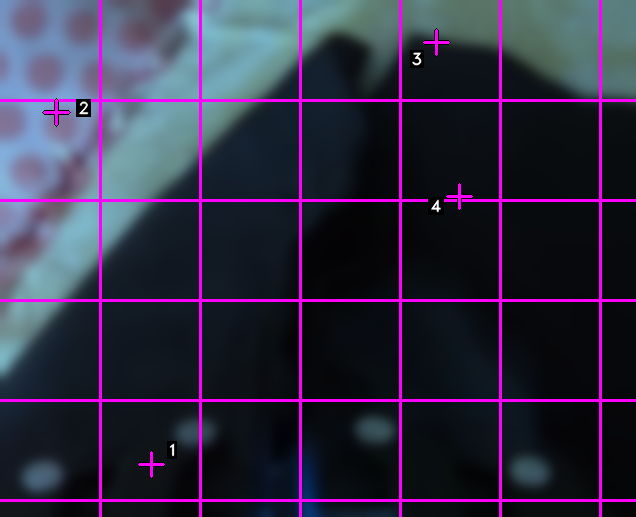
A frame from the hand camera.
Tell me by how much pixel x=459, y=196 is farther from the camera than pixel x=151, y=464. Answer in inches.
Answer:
2.3 in
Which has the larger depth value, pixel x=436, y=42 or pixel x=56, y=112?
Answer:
Pixel x=56, y=112
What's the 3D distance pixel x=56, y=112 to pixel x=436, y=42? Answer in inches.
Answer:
11.2 in
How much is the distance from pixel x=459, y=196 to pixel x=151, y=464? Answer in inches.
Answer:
3.9 in
